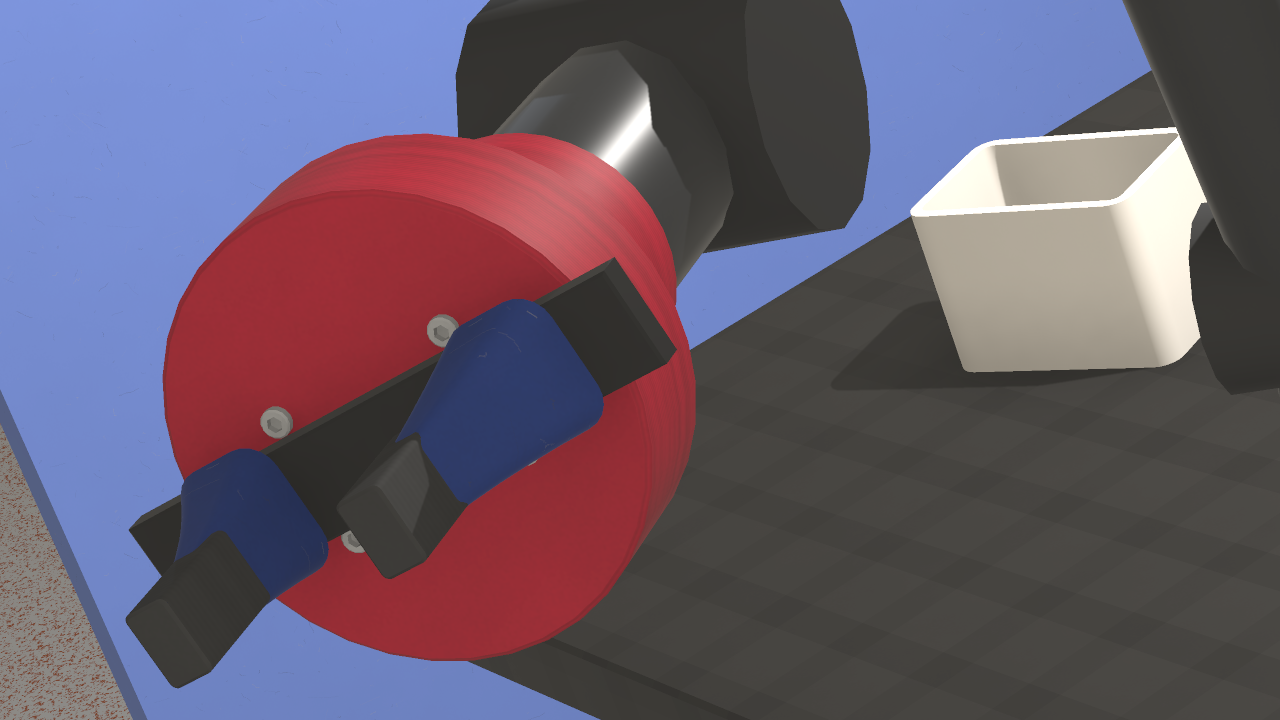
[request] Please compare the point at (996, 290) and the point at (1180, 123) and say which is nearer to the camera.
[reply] The point at (1180, 123).
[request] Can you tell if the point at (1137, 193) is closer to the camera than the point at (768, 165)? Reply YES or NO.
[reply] NO.
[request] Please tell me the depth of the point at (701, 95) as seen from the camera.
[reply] 2.3 ft.
